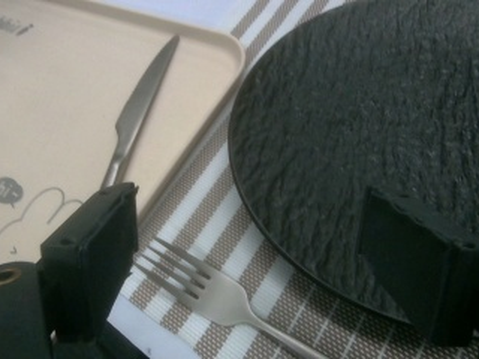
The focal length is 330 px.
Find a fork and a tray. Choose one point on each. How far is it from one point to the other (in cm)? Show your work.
Fork: pixel (213, 295), depth ≈ 17.0 cm
Tray: pixel (23, 69), depth ≈ 29.8 cm
Difference across the image ≈ 24.0 cm
Depth difference = 29.8 − 17.0 = 12.8 cm
Total distance = √(difference across the image² + depth difference²) = √(24.0² + 12.8²) = 27.2 cm
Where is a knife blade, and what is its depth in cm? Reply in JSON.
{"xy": [135, 108], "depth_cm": 24.0}
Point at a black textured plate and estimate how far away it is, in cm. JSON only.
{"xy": [386, 97], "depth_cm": 19.5}
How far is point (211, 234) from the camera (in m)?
0.188
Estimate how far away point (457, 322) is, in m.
0.067
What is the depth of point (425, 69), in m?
0.197
